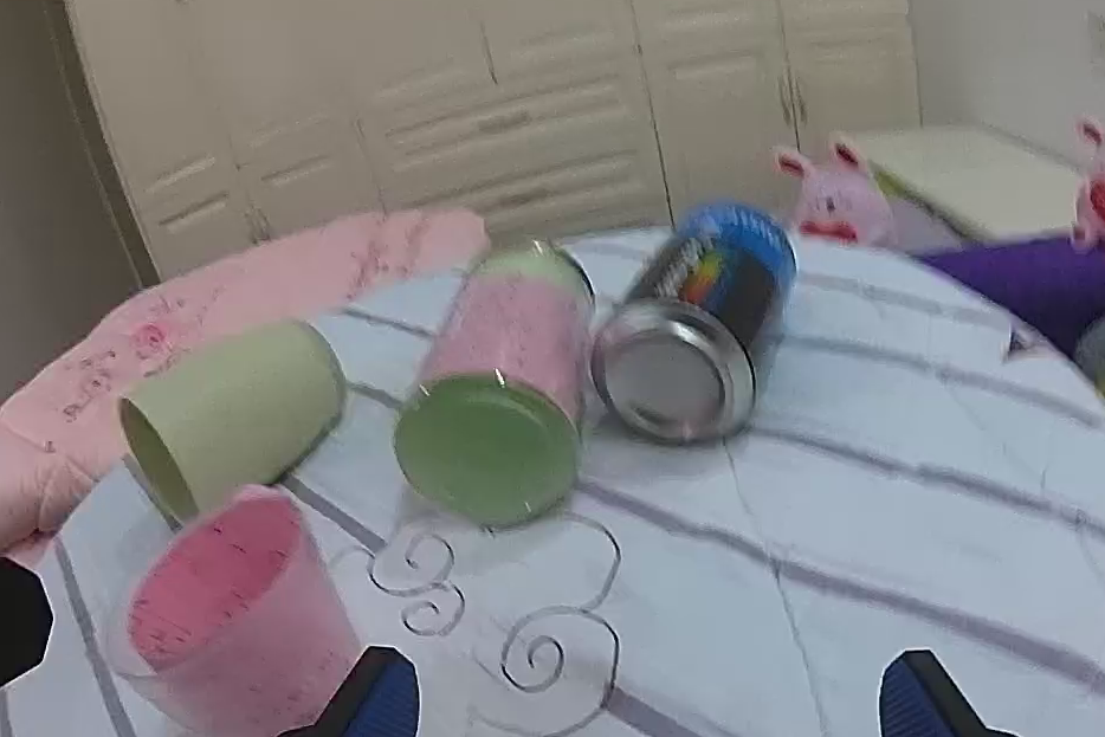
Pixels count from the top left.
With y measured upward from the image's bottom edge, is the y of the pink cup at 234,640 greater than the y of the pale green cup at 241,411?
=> no
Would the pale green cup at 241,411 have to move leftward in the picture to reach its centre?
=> no
